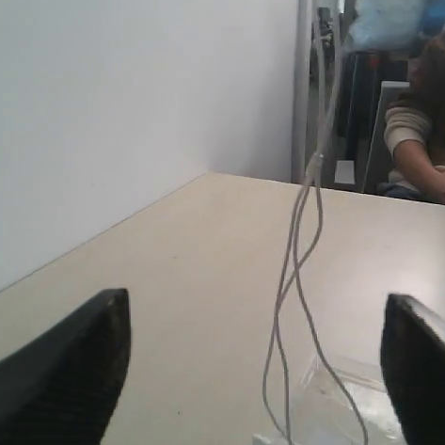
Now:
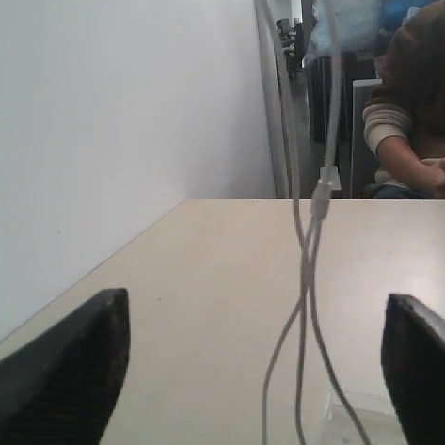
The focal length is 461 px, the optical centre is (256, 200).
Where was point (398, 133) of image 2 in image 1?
[417, 137]
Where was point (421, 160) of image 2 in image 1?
[434, 166]
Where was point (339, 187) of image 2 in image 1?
[352, 181]
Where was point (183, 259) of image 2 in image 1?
[200, 226]
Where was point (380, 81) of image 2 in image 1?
[408, 85]
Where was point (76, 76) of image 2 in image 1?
[126, 46]
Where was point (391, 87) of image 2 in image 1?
[417, 93]
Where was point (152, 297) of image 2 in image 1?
[169, 255]
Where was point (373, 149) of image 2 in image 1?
[391, 149]
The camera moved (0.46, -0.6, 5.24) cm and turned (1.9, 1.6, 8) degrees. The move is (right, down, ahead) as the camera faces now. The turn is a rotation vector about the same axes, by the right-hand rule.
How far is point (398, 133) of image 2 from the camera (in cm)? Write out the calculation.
Match in image 1: (417, 137)
Lens distortion: small
Corrected for the turn = (417, 137) rotated by (-1.9, -1.6, -8) degrees = (393, 132)
Disparity in x = 393 - 398 = -5 px, too small to triangulate
Estimated depth ≈ 102.9 cm
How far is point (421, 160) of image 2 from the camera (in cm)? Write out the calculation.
Match in image 1: (434, 166)
Lens distortion: small
Corrected for the turn = (434, 166) rotated by (-1.9, -1.6, -8) degrees = (414, 158)
Disparity in x = 414 - 421 = -7 px, too small to triangulate
Estimated depth ≈ 96.3 cm
